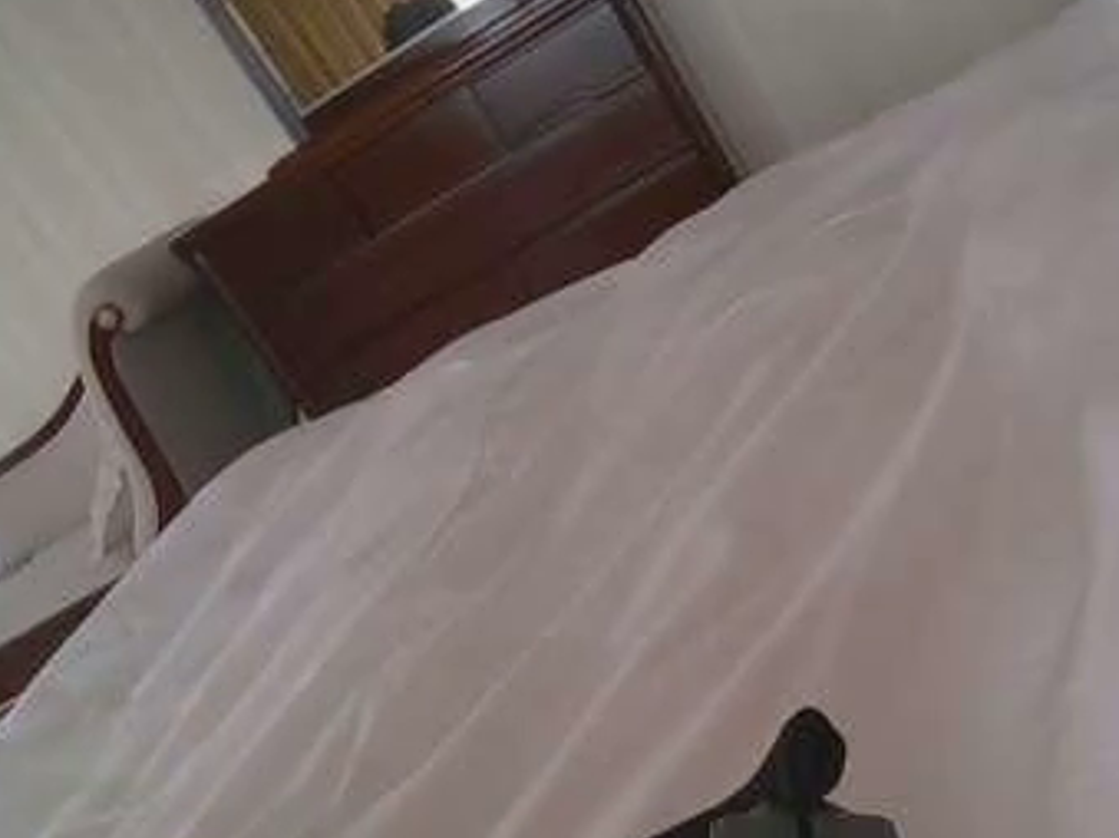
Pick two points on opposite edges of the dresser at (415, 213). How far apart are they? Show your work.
Physical size ~ 114.3 cm
Edges: (232, 310), (679, 75)
Size in pixels = sqrt((679 - 232)**2 + (310 - 75)**2) = 505 px
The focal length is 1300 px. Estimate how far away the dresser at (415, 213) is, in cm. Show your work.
Distance from the camera = focal length * physical size / size in pixels = 1300 * 114.3 / 505 = 294.2 cm
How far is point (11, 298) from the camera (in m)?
3.387
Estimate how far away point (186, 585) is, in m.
1.140
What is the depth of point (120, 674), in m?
1.024
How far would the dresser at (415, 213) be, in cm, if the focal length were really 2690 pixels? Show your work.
Distance from the camera = focal length * physical size / size in pixels = 2690 * 114.3 / 505 = 608.8 cm
